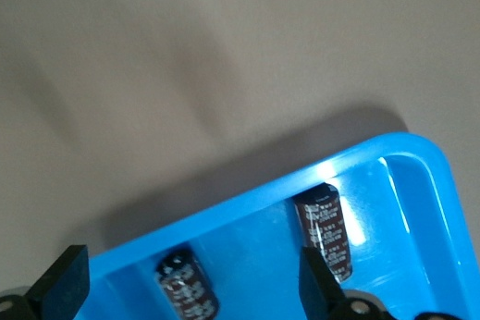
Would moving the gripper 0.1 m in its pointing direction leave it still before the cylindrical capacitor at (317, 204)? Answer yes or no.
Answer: No
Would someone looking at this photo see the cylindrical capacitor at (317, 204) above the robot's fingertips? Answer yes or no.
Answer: Yes
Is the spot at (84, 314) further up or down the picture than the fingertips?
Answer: Down
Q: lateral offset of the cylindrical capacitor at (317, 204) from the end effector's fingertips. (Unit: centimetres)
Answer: Right: 7.0 cm
